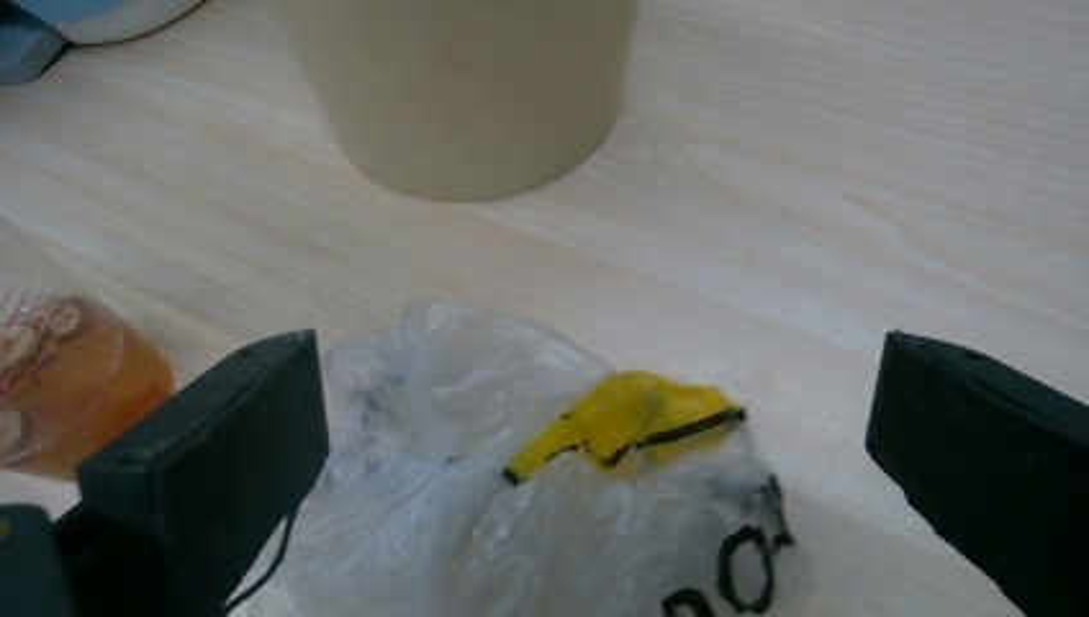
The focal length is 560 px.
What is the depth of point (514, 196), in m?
0.23
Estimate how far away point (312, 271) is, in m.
0.21
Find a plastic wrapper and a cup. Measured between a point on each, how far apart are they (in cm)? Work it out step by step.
Plastic wrapper: at (432, 536), depth ≈ 15.0 cm
Cup: at (466, 86), depth ≈ 17.8 cm
Difference across the image ≈ 13.2 cm
Depth difference = 17.8 - 15.0 = 2.8 cm
Total distance = sqrt(difference across the image^2 + depth difference^2) = sqrt(13.2^2 + 2.8^2) = 13.5 cm
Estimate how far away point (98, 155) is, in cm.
24.8
